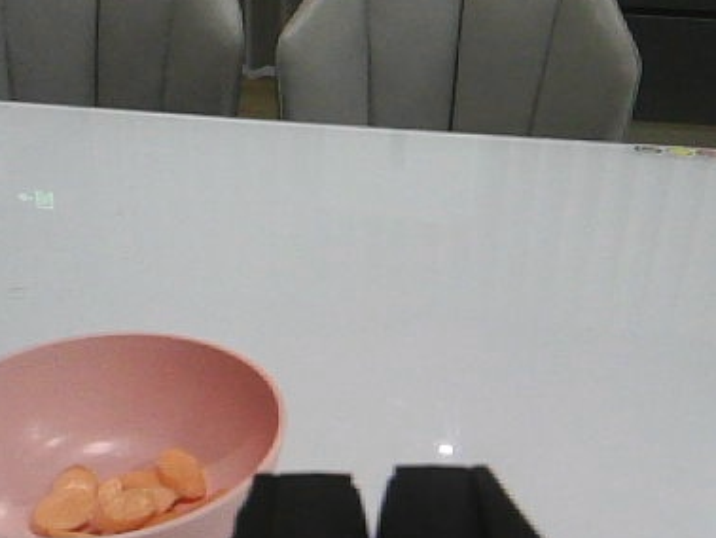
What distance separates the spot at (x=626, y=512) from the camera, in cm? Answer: 40 centimeters, roughly.
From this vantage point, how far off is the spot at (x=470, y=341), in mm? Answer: It's 534 millimeters away.
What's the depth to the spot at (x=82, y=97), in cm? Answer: Roughly 142 centimeters.
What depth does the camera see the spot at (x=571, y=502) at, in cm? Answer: 41 centimeters from the camera.
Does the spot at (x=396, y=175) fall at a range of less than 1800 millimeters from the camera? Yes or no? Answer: Yes
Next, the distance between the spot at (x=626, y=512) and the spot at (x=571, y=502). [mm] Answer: Roughly 23 millimeters in a straight line.
